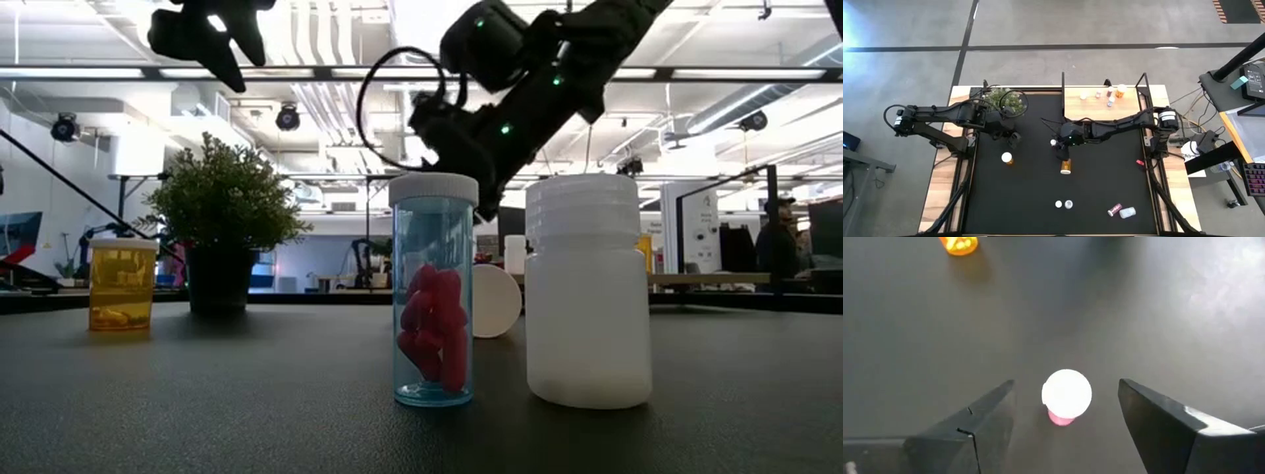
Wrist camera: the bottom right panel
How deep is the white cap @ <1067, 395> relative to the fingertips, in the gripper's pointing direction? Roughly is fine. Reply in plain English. It's 6 mm.
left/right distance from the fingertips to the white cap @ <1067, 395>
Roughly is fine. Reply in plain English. Just about 3 mm left.
